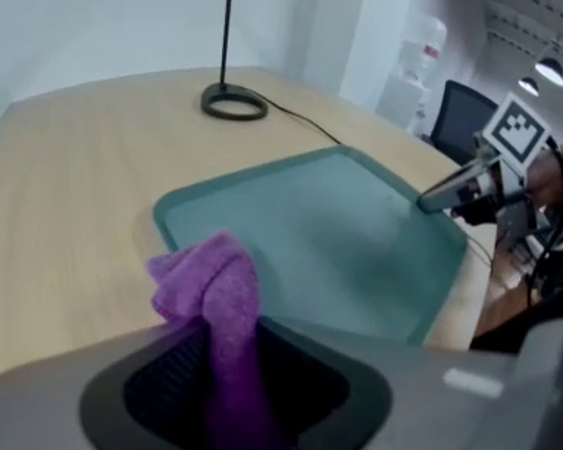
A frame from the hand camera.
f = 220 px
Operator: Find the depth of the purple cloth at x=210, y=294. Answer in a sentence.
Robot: That's 0.107m.
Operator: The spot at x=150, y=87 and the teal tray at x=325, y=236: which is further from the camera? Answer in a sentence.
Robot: The farther one is the spot at x=150, y=87.
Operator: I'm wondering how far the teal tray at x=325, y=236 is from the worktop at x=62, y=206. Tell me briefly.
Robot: Looks like 0.285m.
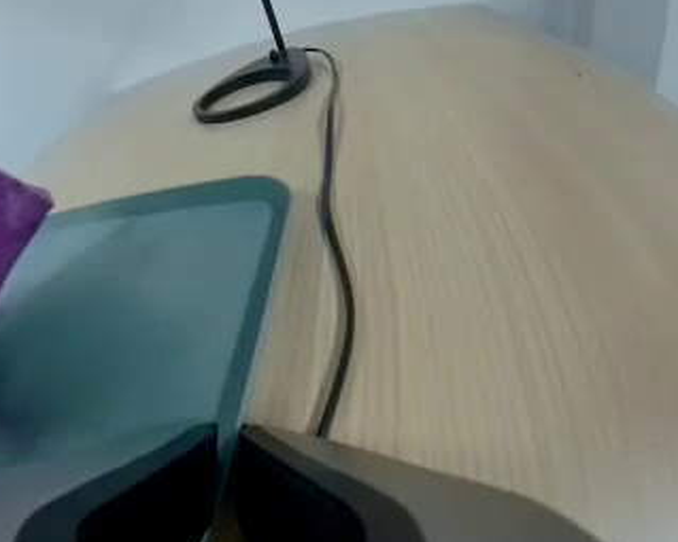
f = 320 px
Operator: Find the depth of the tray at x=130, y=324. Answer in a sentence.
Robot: That's 0.131m.
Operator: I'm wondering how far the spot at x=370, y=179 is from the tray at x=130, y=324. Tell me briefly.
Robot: Looks like 0.154m.
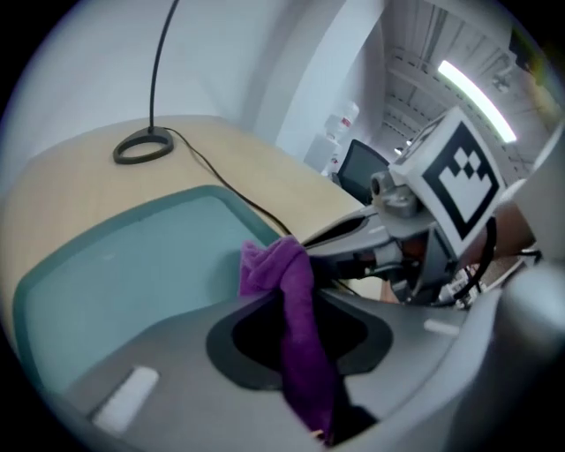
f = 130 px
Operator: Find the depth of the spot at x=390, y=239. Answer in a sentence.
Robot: That's 0.073m.
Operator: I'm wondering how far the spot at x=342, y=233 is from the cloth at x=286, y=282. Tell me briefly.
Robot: Looks like 0.084m.
